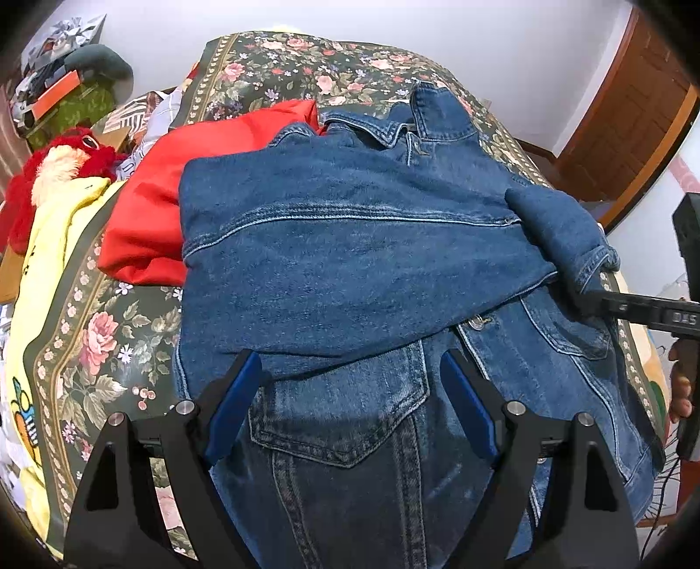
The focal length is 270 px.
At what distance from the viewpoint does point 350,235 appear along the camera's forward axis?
181 millimetres

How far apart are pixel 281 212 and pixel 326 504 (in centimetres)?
18.1

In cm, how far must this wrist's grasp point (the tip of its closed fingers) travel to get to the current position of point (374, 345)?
2.7

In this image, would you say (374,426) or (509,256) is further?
(509,256)

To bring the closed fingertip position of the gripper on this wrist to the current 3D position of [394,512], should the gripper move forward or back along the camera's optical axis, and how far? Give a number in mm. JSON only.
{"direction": "back", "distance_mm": 38}

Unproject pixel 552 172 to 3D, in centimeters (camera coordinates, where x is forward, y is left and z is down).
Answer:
(152.5, -156.9, -86.5)

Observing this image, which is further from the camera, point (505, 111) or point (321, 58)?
point (505, 111)

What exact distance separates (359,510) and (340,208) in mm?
189

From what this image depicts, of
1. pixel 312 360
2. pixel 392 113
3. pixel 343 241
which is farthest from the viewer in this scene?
pixel 392 113

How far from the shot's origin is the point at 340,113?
10.59 inches

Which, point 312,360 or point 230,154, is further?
point 230,154

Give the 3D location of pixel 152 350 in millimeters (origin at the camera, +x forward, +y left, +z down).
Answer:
(161, 153, 52)

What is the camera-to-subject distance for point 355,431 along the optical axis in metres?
0.13

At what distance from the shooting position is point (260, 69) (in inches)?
14.85

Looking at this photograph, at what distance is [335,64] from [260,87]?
0.20 m

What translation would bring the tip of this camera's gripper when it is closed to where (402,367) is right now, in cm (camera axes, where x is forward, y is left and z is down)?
(1.9, -3.0, 1.4)

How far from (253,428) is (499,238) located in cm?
25.9

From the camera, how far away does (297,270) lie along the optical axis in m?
0.16

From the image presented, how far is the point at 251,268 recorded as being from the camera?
156mm

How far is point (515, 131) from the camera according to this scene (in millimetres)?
1469

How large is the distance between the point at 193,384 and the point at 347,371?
0.10m

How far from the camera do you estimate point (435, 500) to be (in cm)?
9.5

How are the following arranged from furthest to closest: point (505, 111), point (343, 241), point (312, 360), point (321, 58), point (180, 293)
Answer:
point (505, 111)
point (321, 58)
point (180, 293)
point (343, 241)
point (312, 360)

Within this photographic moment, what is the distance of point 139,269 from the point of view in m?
0.19

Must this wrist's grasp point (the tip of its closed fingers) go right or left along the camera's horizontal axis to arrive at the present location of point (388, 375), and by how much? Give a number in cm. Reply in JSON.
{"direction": "right", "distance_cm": 2.2}

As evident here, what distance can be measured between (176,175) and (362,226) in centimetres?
18.1

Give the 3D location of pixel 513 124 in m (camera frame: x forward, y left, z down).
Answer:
(1.421, -1.173, -1.142)
